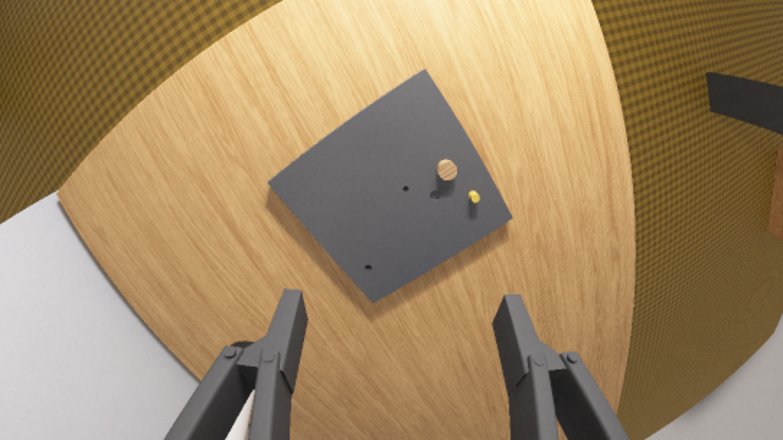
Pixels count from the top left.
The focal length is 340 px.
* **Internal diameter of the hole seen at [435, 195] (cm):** 1.3 cm
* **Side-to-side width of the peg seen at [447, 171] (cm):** 2.1 cm
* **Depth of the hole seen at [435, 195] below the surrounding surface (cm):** 0.4 cm
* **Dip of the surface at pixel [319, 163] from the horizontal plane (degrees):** 0°
